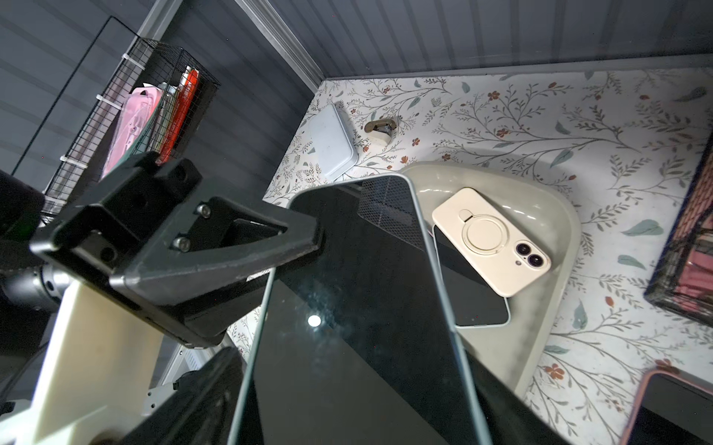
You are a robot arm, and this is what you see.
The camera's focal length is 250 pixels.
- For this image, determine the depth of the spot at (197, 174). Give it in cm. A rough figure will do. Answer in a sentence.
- The depth is 15 cm.
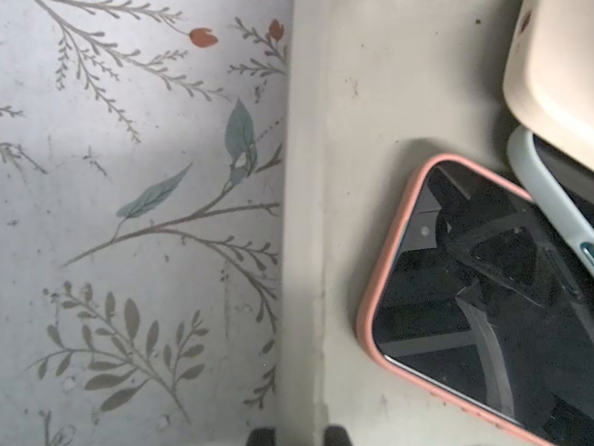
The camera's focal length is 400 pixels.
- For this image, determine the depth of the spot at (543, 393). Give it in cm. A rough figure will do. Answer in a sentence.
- The depth is 14 cm.
